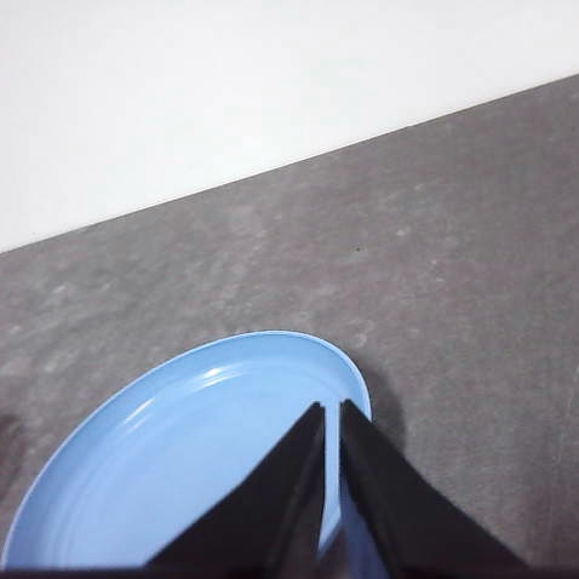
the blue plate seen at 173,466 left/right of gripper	left
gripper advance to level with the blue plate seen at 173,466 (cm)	15.1
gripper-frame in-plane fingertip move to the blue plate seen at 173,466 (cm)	left by 8.9, down by 13.6
